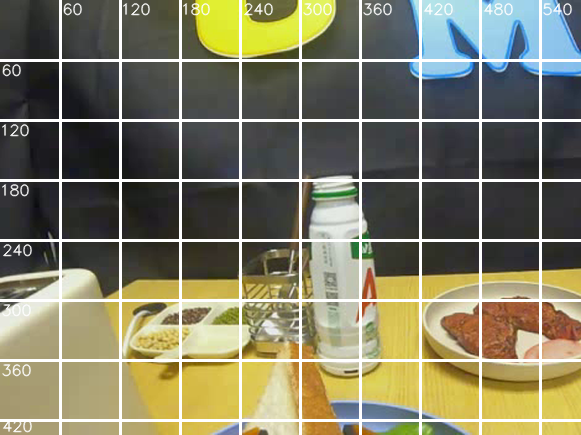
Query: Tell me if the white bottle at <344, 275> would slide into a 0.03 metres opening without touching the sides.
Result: nope
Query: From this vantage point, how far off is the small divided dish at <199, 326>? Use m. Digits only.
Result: 0.515
